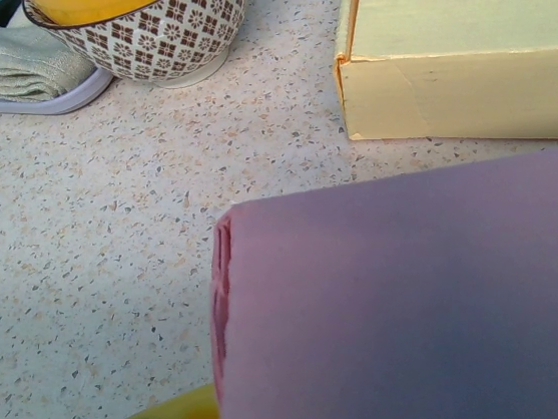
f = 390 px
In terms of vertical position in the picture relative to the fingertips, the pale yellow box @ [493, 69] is further up.
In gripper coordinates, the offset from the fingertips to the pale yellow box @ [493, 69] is 6.9 centimetres right, 6.4 centimetres up and 8.4 centimetres forward.
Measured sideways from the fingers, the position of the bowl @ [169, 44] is 5.9 centimetres left.
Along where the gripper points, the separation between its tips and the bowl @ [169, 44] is 13.0 centimetres.
